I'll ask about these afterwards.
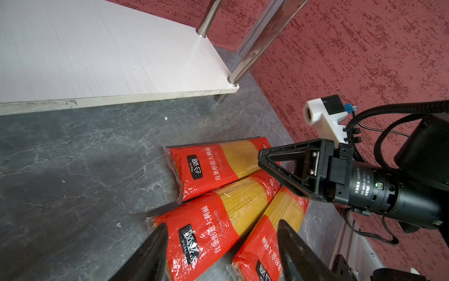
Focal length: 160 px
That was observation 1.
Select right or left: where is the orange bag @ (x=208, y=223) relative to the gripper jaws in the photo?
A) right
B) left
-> B)
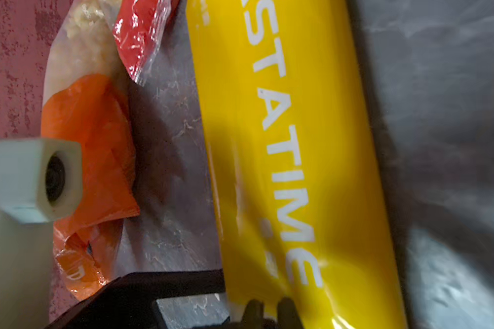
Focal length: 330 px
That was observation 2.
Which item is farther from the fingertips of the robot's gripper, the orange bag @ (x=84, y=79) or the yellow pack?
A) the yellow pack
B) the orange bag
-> B)
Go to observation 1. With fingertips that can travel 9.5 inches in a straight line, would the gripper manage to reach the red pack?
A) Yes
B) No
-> A)
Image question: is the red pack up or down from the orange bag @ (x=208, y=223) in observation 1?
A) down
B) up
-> B)
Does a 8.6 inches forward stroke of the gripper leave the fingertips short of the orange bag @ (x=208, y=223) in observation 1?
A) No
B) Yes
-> A)
